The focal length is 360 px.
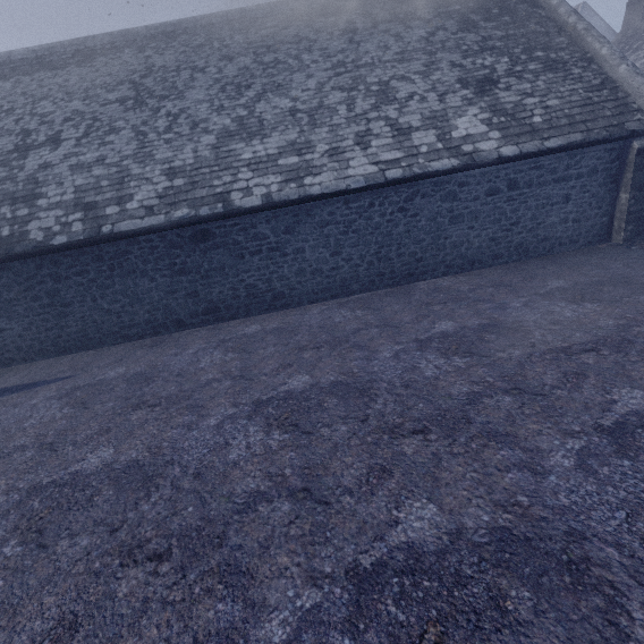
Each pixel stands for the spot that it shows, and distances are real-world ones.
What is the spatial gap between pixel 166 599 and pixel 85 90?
47.2 feet

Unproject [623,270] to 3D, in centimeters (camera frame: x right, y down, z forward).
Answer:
(705, -119, 879)

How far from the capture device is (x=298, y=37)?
12216 mm

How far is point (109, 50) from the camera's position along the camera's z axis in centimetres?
1263

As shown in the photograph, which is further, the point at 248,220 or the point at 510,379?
the point at 248,220

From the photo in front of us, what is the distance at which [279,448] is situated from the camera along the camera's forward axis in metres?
4.88

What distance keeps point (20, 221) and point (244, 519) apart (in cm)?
986

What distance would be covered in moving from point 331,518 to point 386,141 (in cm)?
943

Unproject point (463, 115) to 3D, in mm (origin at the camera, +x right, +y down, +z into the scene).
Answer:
(3863, -5663, 10291)

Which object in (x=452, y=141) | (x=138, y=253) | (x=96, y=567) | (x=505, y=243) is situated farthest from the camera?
(x=505, y=243)

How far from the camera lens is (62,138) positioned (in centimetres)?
1051

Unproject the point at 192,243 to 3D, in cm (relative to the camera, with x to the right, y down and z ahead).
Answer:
(-337, -203, 937)

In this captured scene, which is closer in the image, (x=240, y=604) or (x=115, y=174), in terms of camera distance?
(x=240, y=604)

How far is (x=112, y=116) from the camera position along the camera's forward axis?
1087cm

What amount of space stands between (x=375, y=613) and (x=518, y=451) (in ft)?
7.91

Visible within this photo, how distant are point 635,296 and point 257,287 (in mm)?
8399

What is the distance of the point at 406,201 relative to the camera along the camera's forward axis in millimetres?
9772

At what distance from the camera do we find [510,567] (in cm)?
304

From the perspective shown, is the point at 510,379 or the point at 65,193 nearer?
the point at 510,379

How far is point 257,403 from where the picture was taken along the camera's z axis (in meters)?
6.02

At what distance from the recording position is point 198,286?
9.77 meters

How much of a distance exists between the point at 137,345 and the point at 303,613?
849cm

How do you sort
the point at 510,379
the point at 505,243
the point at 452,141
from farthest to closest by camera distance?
the point at 505,243 > the point at 452,141 > the point at 510,379
